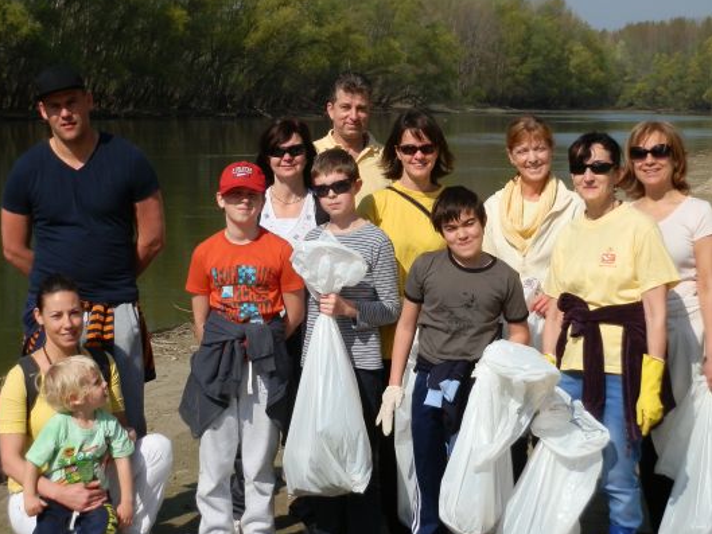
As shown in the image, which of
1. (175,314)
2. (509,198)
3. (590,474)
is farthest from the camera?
(175,314)

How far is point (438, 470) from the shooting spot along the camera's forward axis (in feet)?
12.6

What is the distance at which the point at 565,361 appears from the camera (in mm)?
3785

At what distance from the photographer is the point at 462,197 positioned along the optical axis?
12.6ft

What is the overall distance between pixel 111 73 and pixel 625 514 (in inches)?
2305

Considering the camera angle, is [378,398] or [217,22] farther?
[217,22]

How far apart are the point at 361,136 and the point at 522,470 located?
1.74 m

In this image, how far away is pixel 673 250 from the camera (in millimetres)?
3913

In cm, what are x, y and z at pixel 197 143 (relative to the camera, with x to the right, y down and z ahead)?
(-615, -479, 3970)

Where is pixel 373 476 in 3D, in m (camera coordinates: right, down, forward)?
(0.07, 0.82, 4.03)

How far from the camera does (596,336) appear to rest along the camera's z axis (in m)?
3.68

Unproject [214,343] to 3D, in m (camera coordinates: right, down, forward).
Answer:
(-0.55, 0.30, 4.00)

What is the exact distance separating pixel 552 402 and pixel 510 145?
4.33 ft

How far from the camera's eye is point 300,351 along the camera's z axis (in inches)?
169

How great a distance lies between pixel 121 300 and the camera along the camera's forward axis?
4109 millimetres

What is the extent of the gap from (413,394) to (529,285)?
761mm

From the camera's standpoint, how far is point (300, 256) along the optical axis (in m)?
3.85

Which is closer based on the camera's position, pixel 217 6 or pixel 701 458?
pixel 701 458

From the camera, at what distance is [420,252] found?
4161 mm

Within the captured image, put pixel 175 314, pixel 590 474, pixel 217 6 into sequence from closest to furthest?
pixel 590 474 → pixel 175 314 → pixel 217 6

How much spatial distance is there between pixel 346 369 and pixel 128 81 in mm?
60981

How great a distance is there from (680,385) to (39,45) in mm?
51778
